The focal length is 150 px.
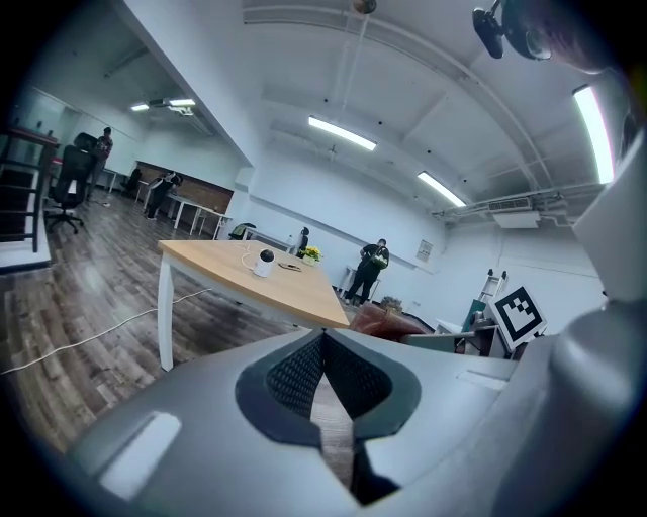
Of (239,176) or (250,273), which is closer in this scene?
(250,273)

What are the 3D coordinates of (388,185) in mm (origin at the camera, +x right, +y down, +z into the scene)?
(1730, -1858, 3609)

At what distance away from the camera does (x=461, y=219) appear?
3349 millimetres

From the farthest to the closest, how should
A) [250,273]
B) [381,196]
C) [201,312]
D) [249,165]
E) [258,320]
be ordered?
[381,196] → [249,165] → [258,320] → [201,312] → [250,273]

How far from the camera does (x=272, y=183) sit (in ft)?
11.35

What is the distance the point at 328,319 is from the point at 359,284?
281.9cm

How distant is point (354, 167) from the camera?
11.372ft

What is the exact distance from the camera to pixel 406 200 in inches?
146.62

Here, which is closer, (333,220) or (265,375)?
(265,375)

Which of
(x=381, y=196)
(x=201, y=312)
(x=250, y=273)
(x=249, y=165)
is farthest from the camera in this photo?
(x=381, y=196)

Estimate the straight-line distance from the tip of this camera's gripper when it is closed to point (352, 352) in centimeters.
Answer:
3.5

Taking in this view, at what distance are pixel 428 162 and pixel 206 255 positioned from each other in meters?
3.73

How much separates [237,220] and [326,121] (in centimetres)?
292.2

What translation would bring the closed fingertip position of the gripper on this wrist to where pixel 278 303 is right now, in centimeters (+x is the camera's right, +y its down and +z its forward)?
(-15.3, 10.3, 37.0)

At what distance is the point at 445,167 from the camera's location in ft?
7.82

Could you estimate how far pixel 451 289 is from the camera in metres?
3.26

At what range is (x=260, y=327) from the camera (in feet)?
4.49

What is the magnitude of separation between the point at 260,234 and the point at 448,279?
478.9cm

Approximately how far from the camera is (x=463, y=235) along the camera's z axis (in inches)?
132.40

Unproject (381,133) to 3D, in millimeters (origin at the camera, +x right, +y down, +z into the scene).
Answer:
(1109, -2304, 2312)

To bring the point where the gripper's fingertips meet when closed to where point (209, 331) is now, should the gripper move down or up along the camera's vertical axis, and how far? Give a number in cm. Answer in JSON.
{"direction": "down", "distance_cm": 55.7}

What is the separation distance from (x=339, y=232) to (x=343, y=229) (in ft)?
0.42

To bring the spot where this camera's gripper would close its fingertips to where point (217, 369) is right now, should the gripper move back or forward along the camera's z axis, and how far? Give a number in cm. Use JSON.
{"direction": "back", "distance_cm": 4.8}

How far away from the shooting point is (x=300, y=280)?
837 mm

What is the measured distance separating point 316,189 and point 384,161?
1.72 m

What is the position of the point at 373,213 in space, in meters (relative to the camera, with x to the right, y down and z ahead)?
(1.293, -1.083, 3.696)
